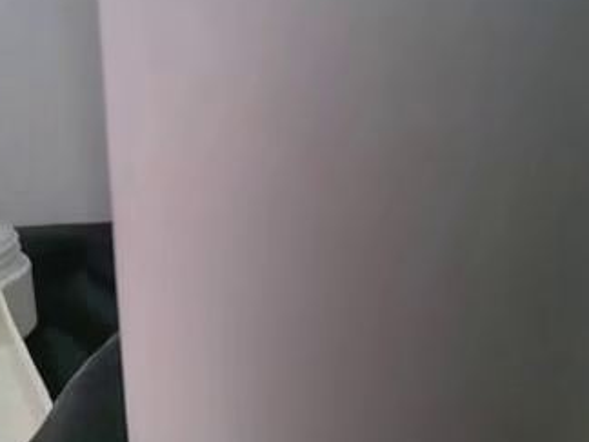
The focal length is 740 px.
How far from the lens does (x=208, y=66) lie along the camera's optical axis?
0.049 meters

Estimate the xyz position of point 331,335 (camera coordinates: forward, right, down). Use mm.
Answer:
(51, 3, 8)

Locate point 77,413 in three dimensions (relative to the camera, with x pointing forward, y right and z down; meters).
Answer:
(0.068, -0.021, 0.018)

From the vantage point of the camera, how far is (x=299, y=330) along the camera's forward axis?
51 mm

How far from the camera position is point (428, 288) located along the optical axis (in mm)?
49

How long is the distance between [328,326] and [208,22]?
22 mm

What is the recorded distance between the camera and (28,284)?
0.439 metres

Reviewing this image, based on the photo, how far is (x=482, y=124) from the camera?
4.6 centimetres

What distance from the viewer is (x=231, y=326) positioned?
0.053 metres

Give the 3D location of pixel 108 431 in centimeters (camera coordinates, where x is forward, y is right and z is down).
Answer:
(6.5, -1.7, 1.9)

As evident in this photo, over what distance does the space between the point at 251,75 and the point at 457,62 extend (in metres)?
0.013

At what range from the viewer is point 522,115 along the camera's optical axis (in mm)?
46

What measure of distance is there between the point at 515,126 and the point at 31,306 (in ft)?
1.430

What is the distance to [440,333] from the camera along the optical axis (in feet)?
0.165

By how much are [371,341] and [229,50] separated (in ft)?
0.071

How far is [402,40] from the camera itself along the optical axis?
45 mm

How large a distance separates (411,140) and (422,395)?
1.8cm
